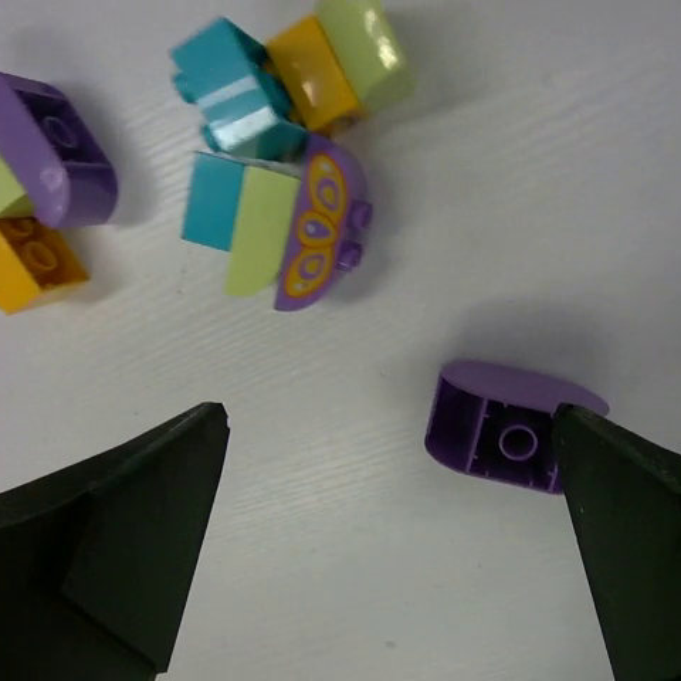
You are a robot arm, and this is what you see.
Would you say the purple oval brick at (x=30, y=121) is left or right of the gripper? Reply in plain English.
=> The purple oval brick at (x=30, y=121) is positioned to the gripper's left.
Would the gripper have to move left or right to meet the orange-yellow lego at (x=301, y=56)? Reply in plain English.
=> In this image, the orange-yellow lego at (x=301, y=56) sits on the gripper's left.
Work out how far the purple oval brick at (x=30, y=121) is from the camera's viewpoint. Reply in plain English.
=> In this image, the depth of the purple oval brick at (x=30, y=121) is roughly 19.5cm.
